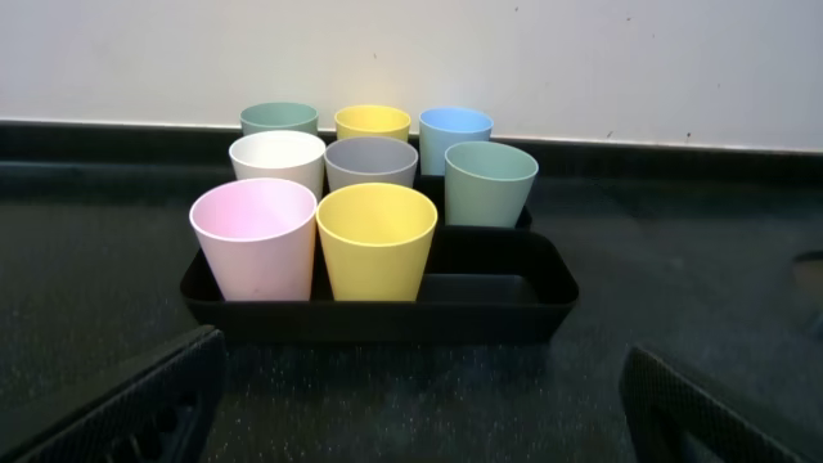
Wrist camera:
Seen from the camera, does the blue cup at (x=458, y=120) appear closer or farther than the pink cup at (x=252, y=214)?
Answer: Farther
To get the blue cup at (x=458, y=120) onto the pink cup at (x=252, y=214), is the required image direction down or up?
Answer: Down
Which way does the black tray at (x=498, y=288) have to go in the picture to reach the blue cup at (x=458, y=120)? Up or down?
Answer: Up
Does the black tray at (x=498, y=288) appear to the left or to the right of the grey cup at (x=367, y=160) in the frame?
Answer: Right
